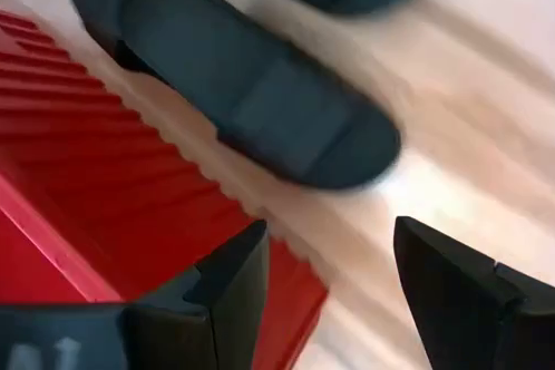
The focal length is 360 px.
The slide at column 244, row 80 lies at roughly 27.8 cm from the camera.
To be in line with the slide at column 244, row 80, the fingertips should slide 5.5 cm left.
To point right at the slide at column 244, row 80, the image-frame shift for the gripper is up.
